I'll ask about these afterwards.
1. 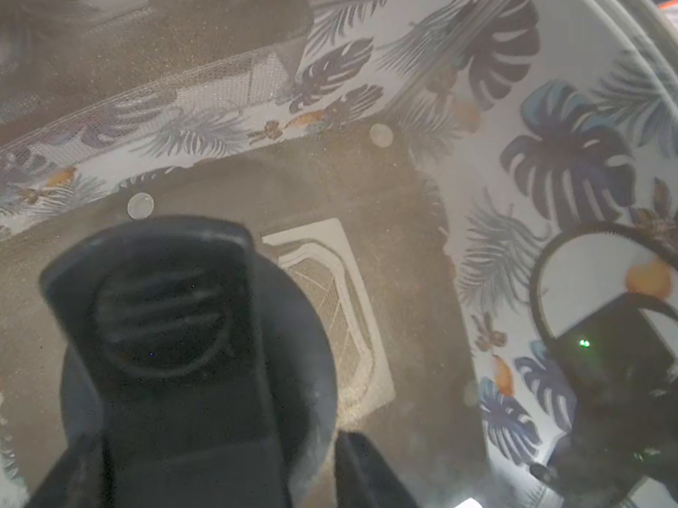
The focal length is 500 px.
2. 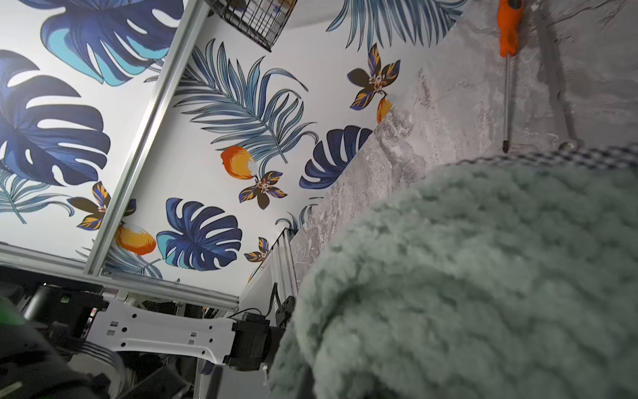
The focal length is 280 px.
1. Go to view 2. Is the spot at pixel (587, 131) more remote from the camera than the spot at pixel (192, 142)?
No
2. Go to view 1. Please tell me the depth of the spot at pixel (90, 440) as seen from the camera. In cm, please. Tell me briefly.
Looks like 8.5 centimeters.
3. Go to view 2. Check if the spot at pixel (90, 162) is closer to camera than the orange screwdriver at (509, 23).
No
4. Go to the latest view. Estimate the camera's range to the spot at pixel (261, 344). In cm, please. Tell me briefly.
Approximately 49.2 centimeters.
